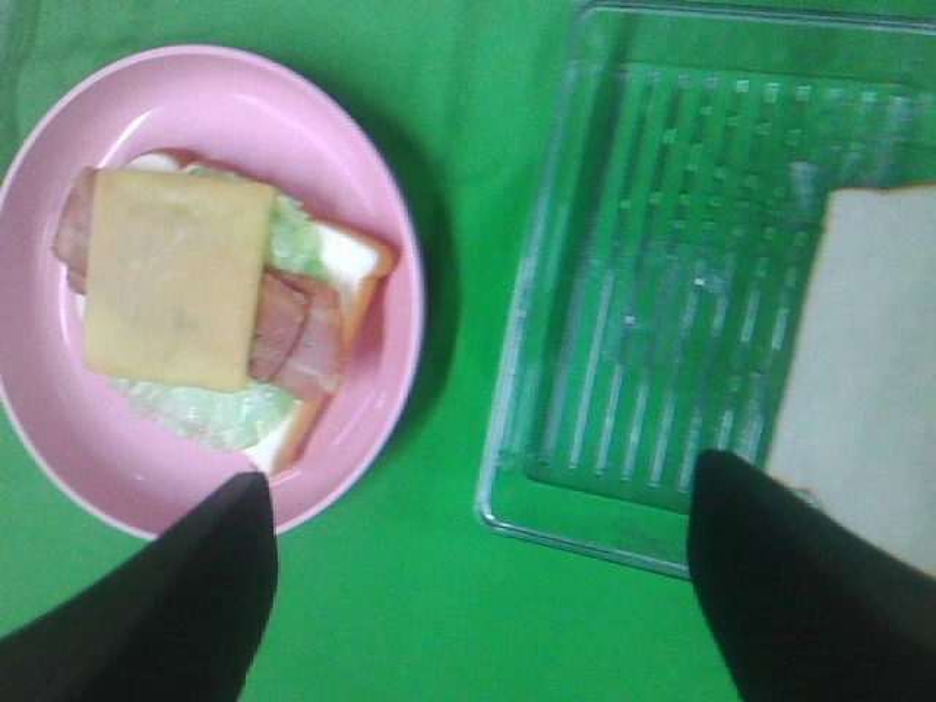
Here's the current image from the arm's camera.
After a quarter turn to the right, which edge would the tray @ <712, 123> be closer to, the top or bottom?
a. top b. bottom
b
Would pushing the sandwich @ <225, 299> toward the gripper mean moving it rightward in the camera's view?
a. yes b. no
a
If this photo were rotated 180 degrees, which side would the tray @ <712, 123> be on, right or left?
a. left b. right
a
